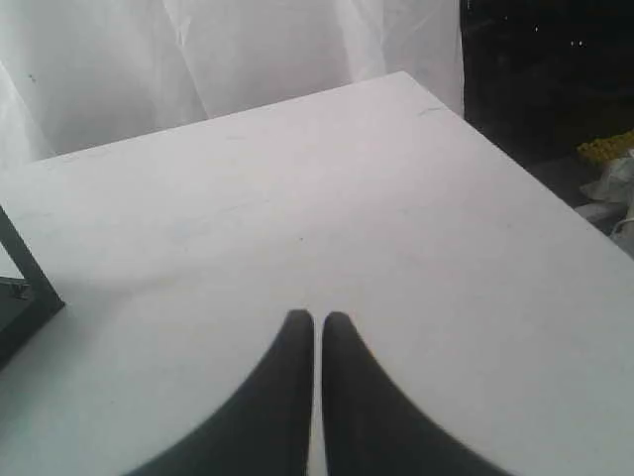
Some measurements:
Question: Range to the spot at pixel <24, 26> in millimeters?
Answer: 709

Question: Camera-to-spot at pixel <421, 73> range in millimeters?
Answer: 861

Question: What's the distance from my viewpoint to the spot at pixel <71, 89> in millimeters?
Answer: 764

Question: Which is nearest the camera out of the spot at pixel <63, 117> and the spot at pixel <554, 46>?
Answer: spot at pixel <63, 117>

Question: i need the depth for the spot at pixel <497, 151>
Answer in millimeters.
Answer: 507

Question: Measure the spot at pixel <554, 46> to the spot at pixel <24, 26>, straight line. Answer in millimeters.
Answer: 1990

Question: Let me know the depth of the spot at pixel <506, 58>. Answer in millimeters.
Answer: 2135

